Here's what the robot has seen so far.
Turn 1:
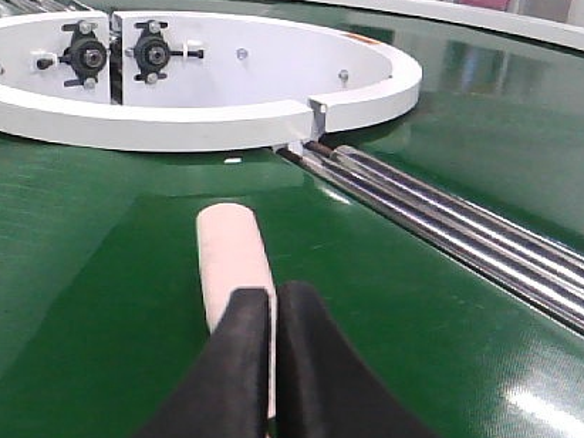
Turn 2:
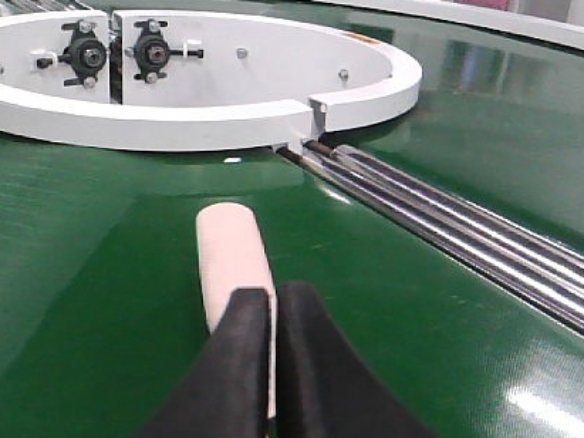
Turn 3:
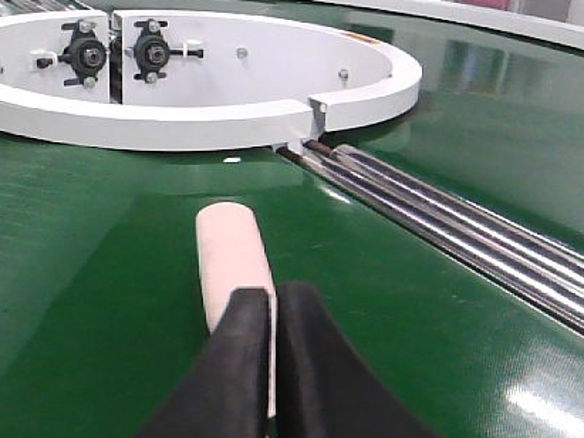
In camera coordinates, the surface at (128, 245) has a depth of 0.513m.
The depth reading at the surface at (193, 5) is 1.511m.
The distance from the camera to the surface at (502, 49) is 1.325m.
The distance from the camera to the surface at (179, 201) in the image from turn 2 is 0.586m.
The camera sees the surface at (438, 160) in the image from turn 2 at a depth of 0.745m.
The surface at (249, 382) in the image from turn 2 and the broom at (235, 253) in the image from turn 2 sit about 0.311m from each other.
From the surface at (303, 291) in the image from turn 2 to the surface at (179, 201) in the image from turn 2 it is 0.484m.
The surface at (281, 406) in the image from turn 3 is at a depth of 0.108m.
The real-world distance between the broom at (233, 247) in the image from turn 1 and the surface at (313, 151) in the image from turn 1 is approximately 0.334m.
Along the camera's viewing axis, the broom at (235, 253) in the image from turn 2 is 0.397m out.
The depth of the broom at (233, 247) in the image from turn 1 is 0.404m.
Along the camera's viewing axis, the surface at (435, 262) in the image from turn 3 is 0.532m out.
